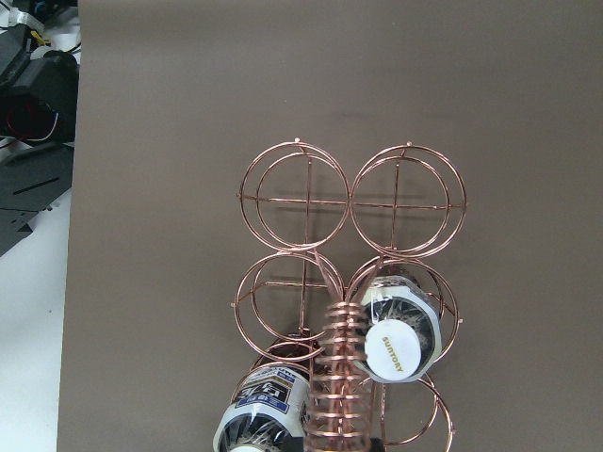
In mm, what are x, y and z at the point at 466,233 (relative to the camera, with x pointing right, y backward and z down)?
(169, -450, 5)

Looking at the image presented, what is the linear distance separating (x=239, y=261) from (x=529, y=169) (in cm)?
31.4

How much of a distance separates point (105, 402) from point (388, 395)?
30.9 cm

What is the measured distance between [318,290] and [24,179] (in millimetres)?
345

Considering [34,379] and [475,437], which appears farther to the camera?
[34,379]

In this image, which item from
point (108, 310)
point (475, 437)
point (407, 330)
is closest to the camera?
point (407, 330)

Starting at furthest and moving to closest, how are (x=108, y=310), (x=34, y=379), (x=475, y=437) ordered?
(x=34, y=379) > (x=108, y=310) > (x=475, y=437)

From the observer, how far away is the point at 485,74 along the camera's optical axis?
0.452 m

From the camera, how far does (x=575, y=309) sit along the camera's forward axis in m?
0.438

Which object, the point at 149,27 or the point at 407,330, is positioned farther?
the point at 149,27

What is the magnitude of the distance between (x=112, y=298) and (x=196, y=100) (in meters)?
0.238

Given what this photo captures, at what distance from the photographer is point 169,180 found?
0.481 metres

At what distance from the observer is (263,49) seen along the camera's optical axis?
47.4 centimetres

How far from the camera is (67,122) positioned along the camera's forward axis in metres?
0.533

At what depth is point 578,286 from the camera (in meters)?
0.438

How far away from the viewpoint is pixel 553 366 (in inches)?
17.28

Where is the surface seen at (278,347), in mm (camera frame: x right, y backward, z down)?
(-23, -420, 113)

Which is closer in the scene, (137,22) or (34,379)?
(137,22)

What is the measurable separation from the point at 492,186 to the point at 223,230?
11.19 inches

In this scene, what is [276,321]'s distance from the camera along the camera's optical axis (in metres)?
0.467

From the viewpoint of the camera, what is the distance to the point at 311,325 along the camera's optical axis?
463mm

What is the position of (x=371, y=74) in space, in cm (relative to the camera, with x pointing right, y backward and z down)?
(7.4, -46.3, -16.3)

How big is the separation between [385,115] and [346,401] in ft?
0.997
